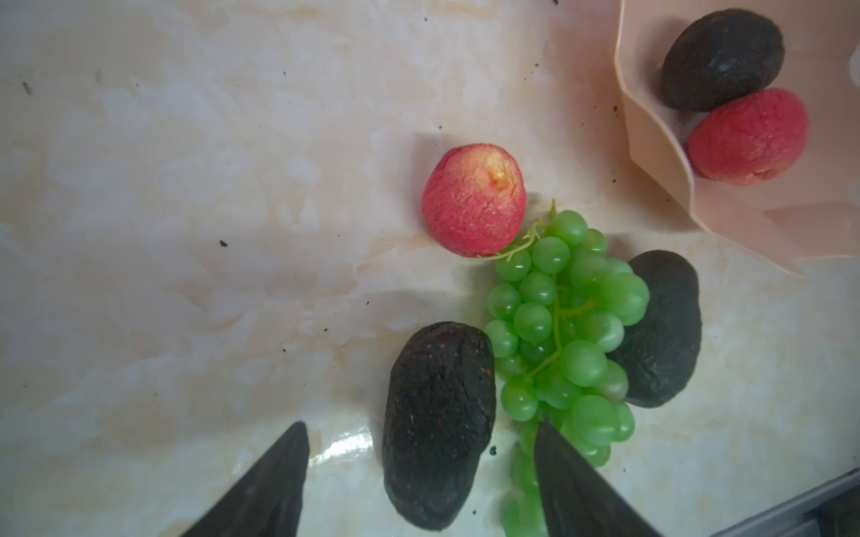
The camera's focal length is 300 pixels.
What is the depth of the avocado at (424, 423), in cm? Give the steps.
True size ≈ 4.7 cm
Edges: (384, 417), (491, 433)
Apparent size = √((491 − 384)² + (433 − 417)²) = 108 px
Depth = focal length × true size ÷ apparent size = 300 × 4.7 ÷ 108 = 13.1 cm
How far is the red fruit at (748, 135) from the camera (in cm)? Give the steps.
True size ≈ 5.6 cm
Edges: (735, 100), (766, 180)
Apparent size = √((766 − 735)² + (180 − 100)²) = 86 px
Depth = focal length × true size ÷ apparent size = 300 × 5.6 ÷ 86 = 19.5 cm
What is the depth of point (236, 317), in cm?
14.8
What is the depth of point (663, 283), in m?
0.172
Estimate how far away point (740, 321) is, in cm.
24.7
